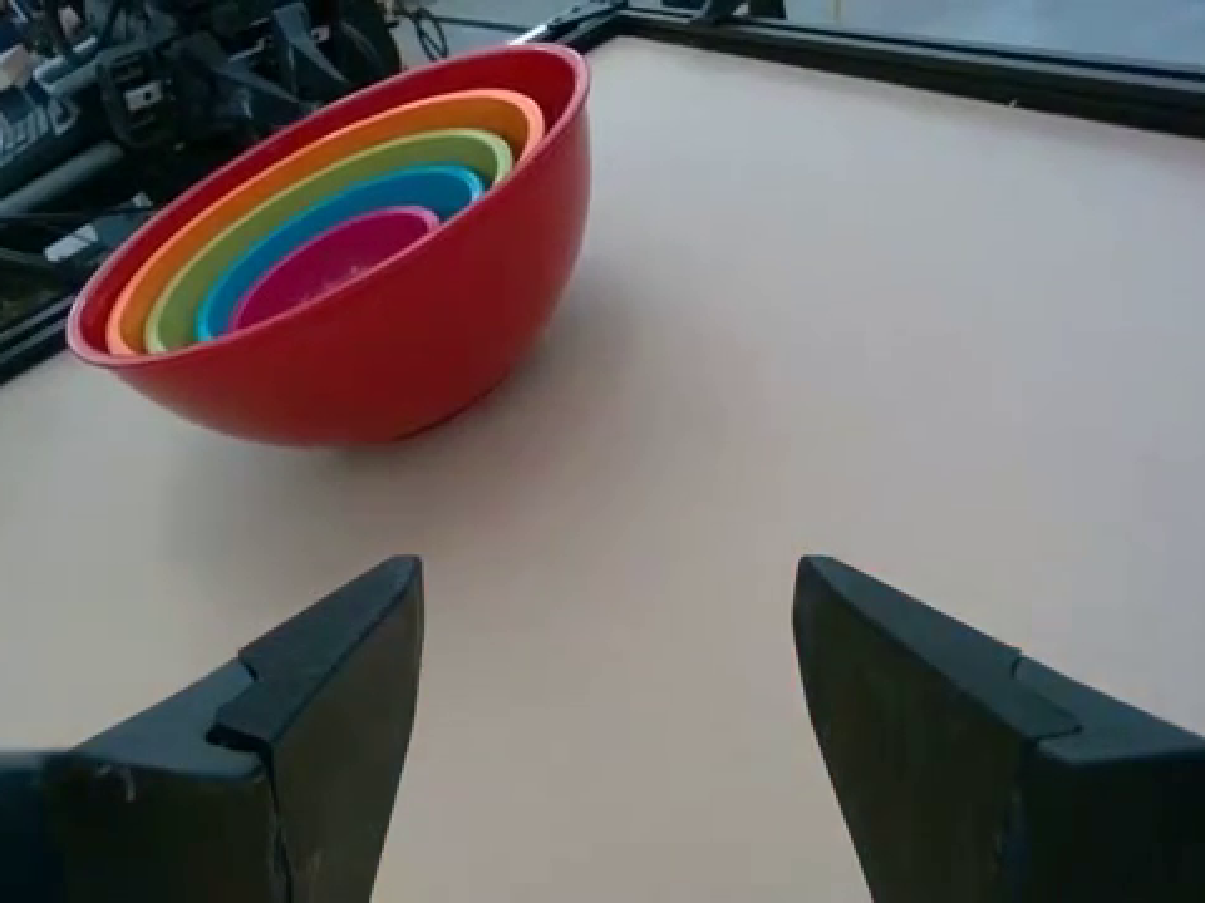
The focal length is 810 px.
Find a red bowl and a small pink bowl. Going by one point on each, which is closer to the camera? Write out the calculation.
Red bowl: pixel (377, 359), depth ≈ 30.4 cm
Small pink bowl: pixel (377, 234), depth ≈ 43.7 cm
Depths: 30.4 < 43.7
Closer: red bowl
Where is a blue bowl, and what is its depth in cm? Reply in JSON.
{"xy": [440, 189], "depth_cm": 42.5}
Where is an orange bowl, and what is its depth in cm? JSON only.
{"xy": [495, 111], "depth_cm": 40.8}
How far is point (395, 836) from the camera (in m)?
0.242
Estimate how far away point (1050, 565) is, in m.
0.225
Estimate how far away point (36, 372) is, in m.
0.703
